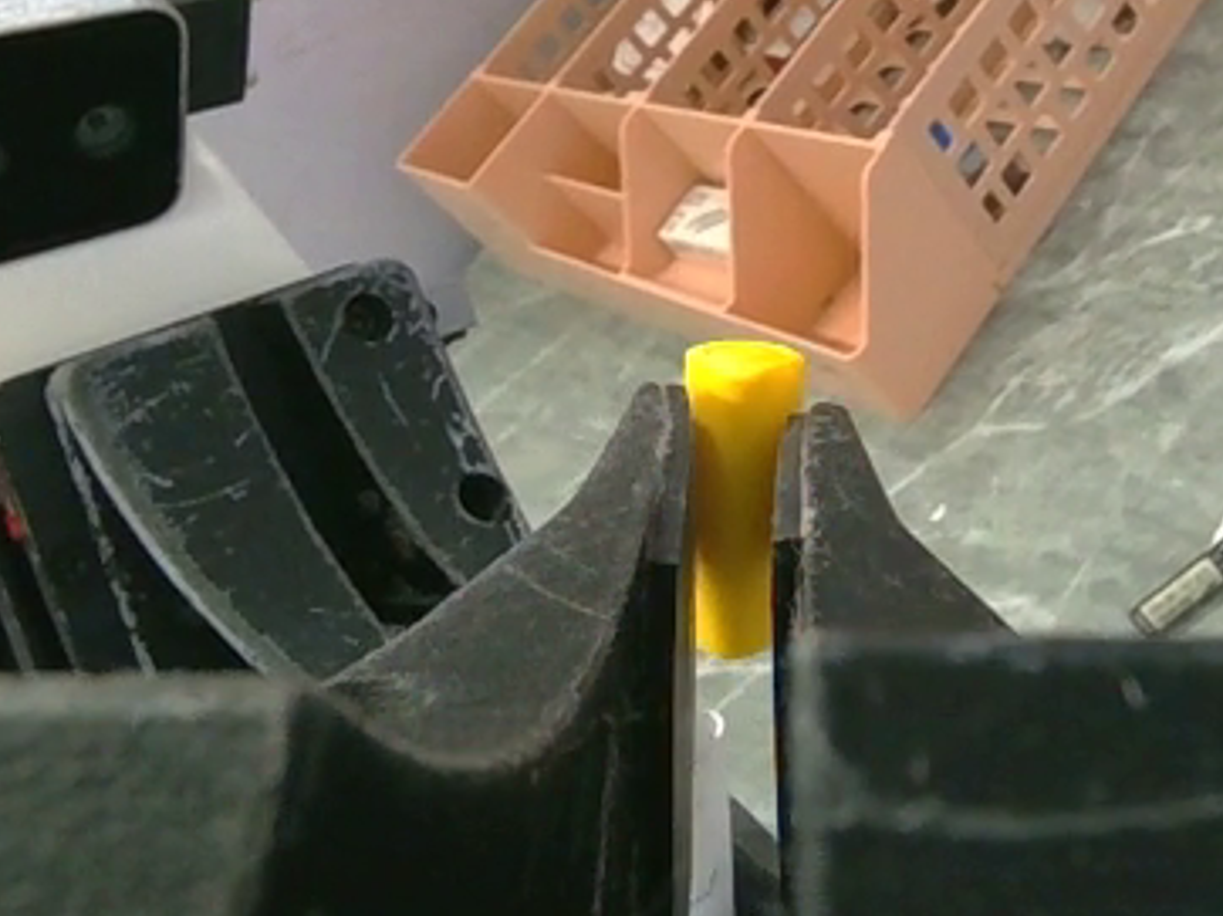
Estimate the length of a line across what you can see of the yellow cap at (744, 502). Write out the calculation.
Actual size ≈ 3.2 cm
Edges: (744, 343), (744, 657)
Size in the image = 657 - 343 = 314 px
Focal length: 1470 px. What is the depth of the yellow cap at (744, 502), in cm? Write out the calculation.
Depth = focal length · actual size / size in the image = 1470 · 3.2 / 314 = 15.0 cm
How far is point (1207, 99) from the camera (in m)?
0.577
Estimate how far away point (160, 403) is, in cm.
19.9
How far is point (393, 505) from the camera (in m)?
0.206
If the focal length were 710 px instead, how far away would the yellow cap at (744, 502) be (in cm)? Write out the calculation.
Depth = focal length · actual size / size in the image = 710 · 3.2 / 314 = 7.2 cm
